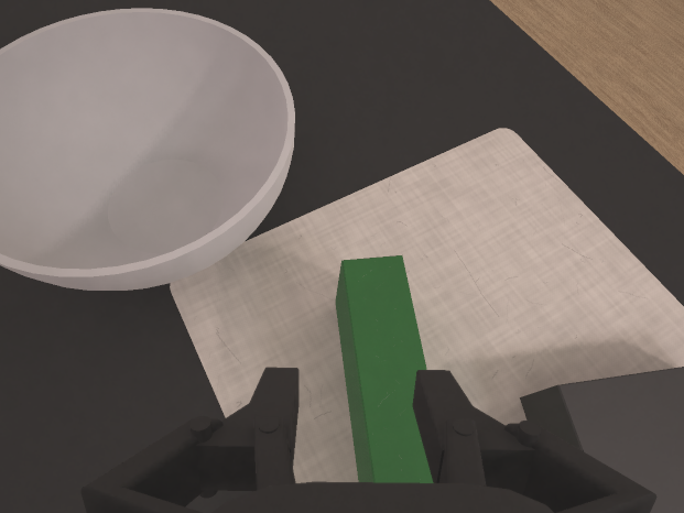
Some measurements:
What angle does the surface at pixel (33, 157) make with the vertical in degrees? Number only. 35
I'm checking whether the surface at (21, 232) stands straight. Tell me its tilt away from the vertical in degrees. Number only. 31
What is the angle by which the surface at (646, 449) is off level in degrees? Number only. 0
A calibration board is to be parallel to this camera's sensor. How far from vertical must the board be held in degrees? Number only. 63
